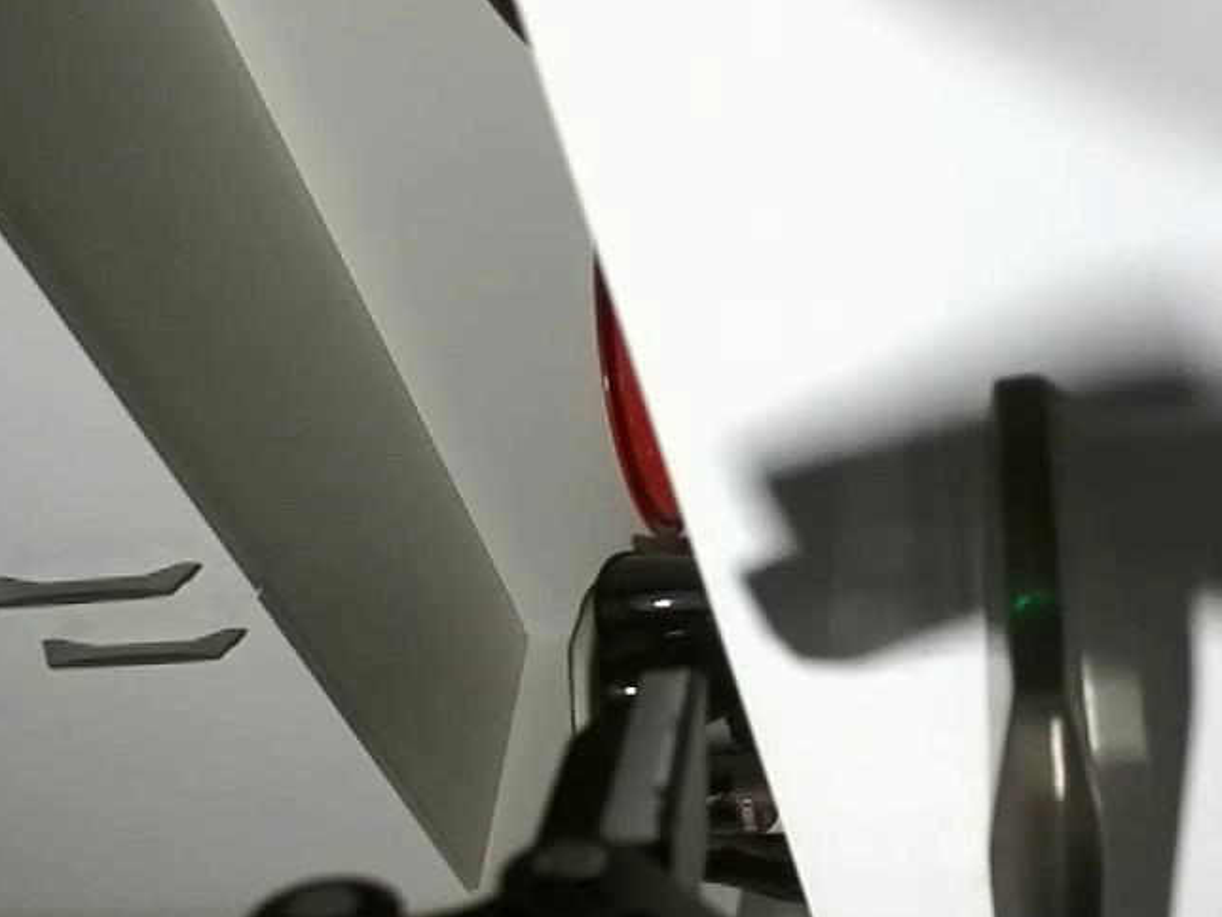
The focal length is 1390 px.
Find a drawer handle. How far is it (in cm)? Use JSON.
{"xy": [175, 650], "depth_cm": 108.7}
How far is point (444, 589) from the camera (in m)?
1.342
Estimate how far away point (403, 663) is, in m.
1.271
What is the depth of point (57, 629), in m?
1.083
